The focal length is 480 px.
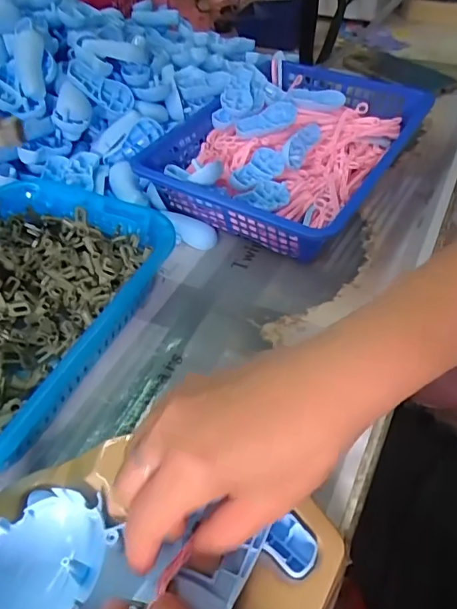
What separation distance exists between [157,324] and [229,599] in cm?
22.3

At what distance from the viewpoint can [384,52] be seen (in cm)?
76.4

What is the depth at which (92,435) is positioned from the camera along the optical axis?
336 millimetres

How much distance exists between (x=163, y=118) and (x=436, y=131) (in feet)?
1.098

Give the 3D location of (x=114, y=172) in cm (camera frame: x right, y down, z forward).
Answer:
(-11.5, -13.3, 48.5)

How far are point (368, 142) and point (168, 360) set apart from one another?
35.9cm

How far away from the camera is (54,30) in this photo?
563mm

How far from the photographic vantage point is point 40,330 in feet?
1.220

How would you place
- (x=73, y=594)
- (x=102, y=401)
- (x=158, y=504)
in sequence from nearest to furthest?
(x=158, y=504)
(x=73, y=594)
(x=102, y=401)

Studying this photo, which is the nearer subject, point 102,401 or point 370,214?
point 102,401

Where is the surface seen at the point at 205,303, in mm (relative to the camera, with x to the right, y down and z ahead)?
(-20, -1, 413)

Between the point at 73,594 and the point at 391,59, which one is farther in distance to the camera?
the point at 391,59

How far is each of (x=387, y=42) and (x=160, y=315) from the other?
65.7 cm

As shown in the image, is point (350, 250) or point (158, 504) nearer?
point (158, 504)

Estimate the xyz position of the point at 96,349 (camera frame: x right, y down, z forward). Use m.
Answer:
(-0.100, 0.034, 0.364)

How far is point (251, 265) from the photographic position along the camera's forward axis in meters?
0.451

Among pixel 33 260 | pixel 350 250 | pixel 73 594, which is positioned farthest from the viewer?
pixel 350 250

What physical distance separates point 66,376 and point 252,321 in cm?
15.2

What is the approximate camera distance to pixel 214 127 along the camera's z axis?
537 millimetres

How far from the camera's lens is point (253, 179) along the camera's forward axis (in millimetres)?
482

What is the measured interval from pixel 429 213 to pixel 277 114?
0.193m

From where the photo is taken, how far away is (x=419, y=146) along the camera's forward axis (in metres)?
0.584

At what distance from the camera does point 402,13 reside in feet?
2.729
